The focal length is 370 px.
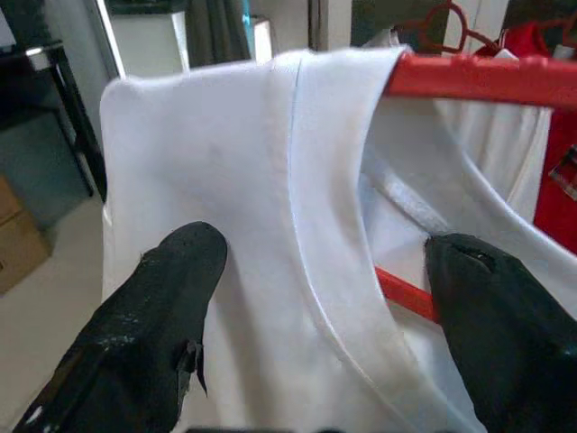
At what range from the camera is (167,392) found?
0.221ft

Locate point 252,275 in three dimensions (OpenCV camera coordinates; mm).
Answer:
(-13, 19, 119)

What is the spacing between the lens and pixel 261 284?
119 millimetres

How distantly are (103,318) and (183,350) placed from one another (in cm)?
1.7

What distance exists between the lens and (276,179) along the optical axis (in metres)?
0.11

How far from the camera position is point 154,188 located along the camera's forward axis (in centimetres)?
12.5

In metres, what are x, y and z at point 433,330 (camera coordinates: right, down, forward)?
(0.038, 0.031, 0.099)

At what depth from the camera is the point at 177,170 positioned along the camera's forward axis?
0.12 meters

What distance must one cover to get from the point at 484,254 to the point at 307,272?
48 mm

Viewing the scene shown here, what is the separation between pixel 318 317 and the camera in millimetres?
114

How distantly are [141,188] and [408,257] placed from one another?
3.64 inches

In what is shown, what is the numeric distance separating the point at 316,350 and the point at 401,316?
3.3 cm

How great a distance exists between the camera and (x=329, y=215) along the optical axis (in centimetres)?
10.6

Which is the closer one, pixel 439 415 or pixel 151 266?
pixel 151 266

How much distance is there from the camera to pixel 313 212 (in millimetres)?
106

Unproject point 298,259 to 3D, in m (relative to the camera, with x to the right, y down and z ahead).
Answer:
(0.002, 0.013, 0.108)

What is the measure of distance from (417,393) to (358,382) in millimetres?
18

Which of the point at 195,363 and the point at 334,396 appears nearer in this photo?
the point at 195,363

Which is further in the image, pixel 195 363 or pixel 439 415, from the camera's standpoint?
pixel 439 415

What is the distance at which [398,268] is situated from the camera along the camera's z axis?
0.12 meters

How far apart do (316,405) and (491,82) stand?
0.11 meters
